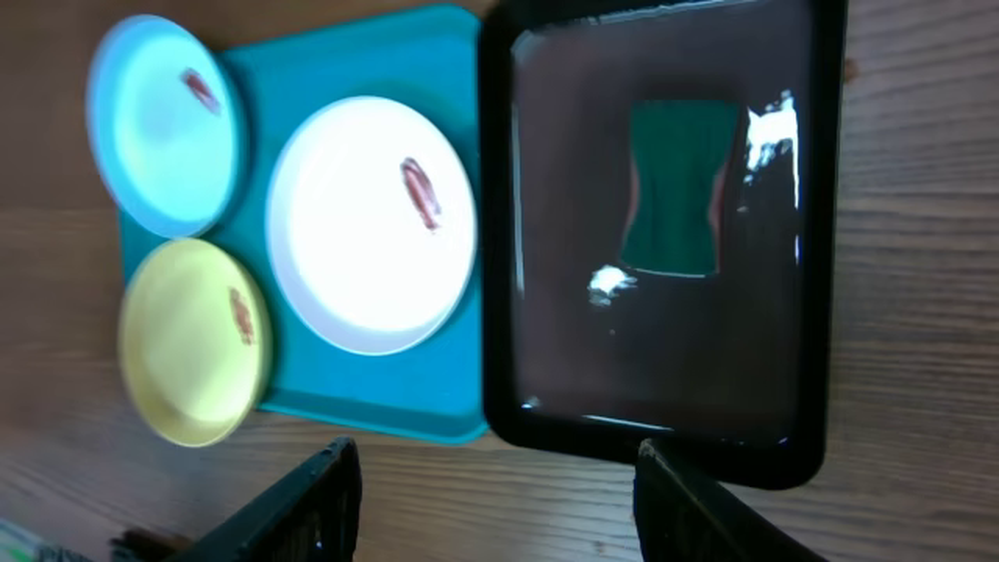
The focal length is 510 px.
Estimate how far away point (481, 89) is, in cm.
30.8
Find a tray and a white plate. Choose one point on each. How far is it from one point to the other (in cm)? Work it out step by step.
Tray: at (397, 55), depth ≈ 36.7 cm
White plate: at (372, 250), depth ≈ 38.6 cm
Difference across the image ≈ 14.3 cm
Depth difference = 38.6 - 36.7 = 1.9 cm
Total distance = √(difference across the image² + depth difference²) = √(14.3² + 1.9²) = 14.4 cm
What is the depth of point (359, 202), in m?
0.387
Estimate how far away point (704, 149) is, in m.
0.267
